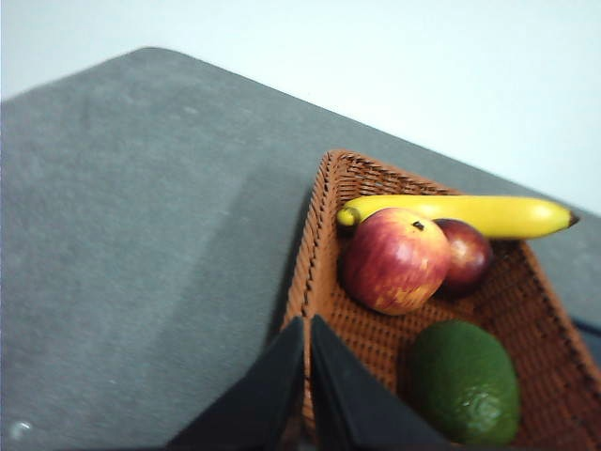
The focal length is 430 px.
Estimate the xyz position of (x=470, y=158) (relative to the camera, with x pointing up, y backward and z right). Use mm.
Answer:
(117, -737, 280)

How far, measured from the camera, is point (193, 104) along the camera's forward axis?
52.7 centimetres

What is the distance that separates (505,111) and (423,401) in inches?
23.53

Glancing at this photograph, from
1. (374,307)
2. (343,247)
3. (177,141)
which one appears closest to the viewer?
(374,307)

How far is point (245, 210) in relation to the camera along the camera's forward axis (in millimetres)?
376

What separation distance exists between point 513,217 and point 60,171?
0.363 metres

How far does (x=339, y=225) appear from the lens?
13.24 inches

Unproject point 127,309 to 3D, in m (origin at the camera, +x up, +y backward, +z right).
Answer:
(-0.049, -0.249, -0.105)

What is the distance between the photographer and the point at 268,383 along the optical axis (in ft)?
0.278

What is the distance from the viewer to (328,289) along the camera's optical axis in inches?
11.39

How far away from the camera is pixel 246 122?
542 millimetres

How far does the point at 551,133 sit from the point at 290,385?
29.93 inches

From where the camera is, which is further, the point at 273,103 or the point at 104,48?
the point at 104,48

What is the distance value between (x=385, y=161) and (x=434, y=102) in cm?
16.3

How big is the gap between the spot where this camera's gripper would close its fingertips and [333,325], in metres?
0.167

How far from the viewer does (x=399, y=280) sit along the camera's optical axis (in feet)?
0.912

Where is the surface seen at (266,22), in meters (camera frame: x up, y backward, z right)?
(0.309, -0.648, -0.062)

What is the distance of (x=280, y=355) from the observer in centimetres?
9.7

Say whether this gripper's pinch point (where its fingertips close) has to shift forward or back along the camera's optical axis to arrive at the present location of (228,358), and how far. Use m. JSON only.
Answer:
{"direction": "forward", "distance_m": 0.124}

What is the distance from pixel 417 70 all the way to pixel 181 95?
1.189 ft

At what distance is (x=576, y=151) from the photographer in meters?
0.718

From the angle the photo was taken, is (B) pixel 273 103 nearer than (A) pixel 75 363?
No

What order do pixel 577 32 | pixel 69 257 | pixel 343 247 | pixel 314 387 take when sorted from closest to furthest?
pixel 314 387, pixel 69 257, pixel 343 247, pixel 577 32

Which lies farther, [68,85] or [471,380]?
[68,85]

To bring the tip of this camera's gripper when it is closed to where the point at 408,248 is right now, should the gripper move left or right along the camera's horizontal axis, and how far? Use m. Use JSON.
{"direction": "right", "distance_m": 0.064}

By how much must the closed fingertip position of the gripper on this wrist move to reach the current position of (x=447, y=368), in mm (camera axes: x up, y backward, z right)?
(-46, -105, 73)
